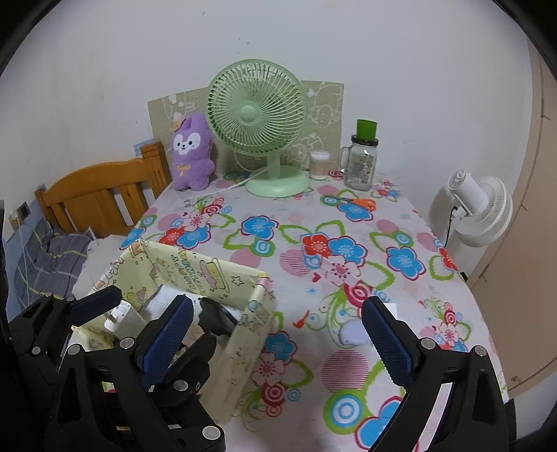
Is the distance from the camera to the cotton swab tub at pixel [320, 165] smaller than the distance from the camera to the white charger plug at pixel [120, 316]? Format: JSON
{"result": false}

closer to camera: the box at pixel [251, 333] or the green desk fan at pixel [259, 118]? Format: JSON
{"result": "box"}

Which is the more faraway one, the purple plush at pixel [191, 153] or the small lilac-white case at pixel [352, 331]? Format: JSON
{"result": "purple plush"}

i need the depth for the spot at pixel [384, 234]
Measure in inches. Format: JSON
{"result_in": 15.5}

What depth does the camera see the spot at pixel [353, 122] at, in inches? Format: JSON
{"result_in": 21.5}

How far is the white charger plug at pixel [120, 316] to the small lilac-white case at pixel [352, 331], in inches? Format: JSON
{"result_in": 11.3}

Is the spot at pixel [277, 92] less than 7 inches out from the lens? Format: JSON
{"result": false}

